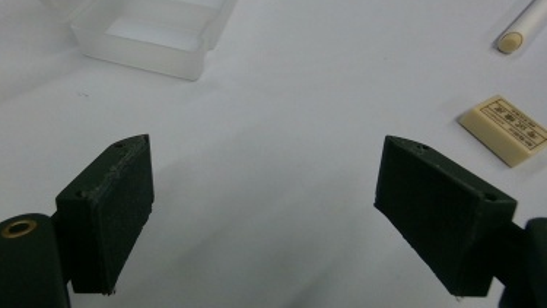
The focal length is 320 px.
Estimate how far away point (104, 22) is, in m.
0.197
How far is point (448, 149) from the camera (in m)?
0.159
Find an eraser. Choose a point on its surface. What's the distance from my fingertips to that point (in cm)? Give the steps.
Where the fingertips would meet: pixel (264, 154), depth ≈ 11.4 cm
Eraser: pixel (505, 130), depth ≈ 15.1 cm
Ahead = object depth - fingertip depth = 15.1 - 11.4 = 3.7 cm
Right of the fingertips ≈ 11.9 cm
Down from the fingertips ≈ -0.9 cm
Distance = sqrt(ahead^2 + right^2 + down^2) = sqrt(3.7^2 + 11.9^2 + (-0.9)^2) = 12.5 cm
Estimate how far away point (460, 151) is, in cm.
15.9
